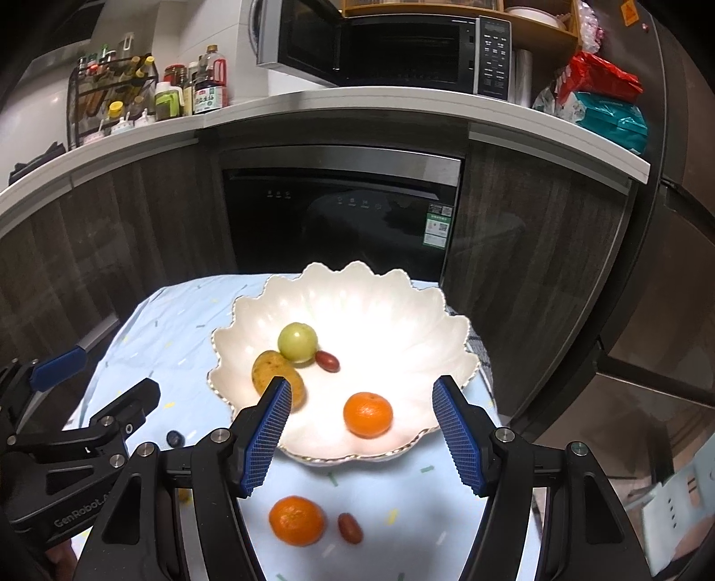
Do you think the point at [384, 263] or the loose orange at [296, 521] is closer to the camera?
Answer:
The loose orange at [296, 521]
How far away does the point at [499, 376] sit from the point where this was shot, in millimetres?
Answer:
613 mm
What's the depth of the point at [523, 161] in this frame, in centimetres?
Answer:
34.5 cm
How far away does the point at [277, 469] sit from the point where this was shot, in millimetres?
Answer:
224 mm
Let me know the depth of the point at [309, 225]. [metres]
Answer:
0.592 m
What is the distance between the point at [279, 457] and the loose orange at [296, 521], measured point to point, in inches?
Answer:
3.2 in
